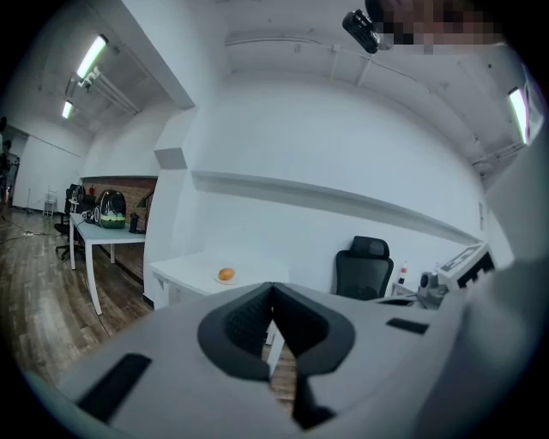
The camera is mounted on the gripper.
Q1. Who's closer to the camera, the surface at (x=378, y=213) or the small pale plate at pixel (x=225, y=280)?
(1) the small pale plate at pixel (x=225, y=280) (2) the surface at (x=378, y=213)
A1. 1

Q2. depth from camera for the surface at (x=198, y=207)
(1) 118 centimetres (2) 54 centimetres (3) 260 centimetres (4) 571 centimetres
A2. 1

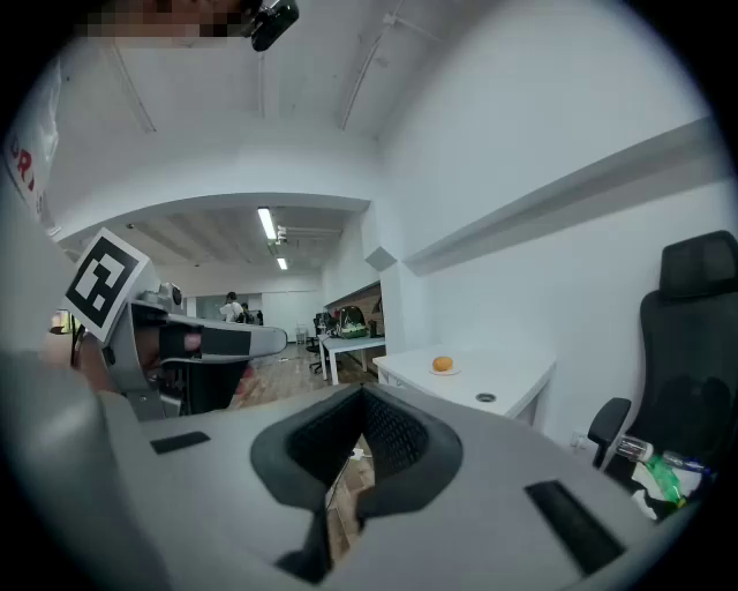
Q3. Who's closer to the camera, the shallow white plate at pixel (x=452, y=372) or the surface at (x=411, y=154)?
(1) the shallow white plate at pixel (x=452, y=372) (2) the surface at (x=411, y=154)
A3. 1

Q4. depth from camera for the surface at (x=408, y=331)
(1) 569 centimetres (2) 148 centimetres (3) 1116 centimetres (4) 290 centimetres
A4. 2

